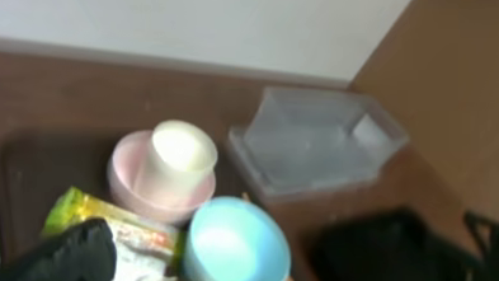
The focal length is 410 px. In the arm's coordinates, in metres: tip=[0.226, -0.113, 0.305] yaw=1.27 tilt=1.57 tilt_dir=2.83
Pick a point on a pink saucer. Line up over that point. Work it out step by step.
Pink saucer: at (175, 205)
Going straight down, the gripper lands: below the image
Error right in the image ≈ 0.008 m
Error up in the image ≈ 0.275 m
Image right, in the arm's axes = (cos(yaw), sin(yaw)) = (cos(1.27), sin(1.27)) = (0.296, 0.955)
Image up, in the arm's axes = (-sin(yaw), cos(yaw)) = (-0.955, 0.296)
Move = error right · image right + error up · image up = 0.008 · (0.296, 0.955) + 0.275 · (-0.955, 0.296) = (-0.260, 0.089) m
Target = tip + move = (0.226, -0.113) + (-0.260, 0.089) = (-0.034, -0.024) m
Length of the move = √((-0.260)² + 0.089²) = 0.275 m
Lined up before the move (within 0.02 m)? 0.275 ≥ 0.02, so no
